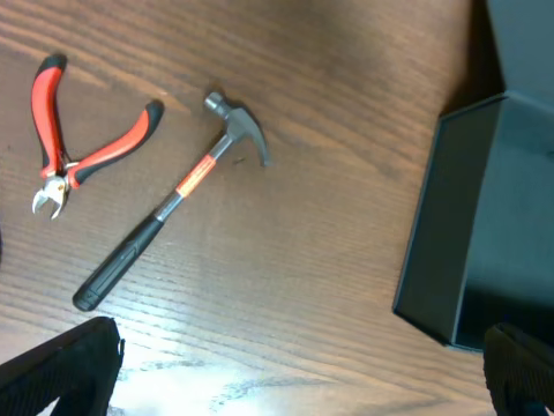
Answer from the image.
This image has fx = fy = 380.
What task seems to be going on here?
It looks like a gripper is being used to handle tools on a wooden surface, perhaps to put them in the dark box.
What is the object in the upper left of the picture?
Cutting pliers with red and black handles
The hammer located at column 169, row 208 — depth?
Approx. 11.1 inches.
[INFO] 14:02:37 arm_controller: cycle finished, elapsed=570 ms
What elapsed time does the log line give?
570 ms
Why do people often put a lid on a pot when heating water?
A lid keeps the heat in, so the water boils faster.
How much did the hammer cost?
I can't tell the hammer's price from the photo.
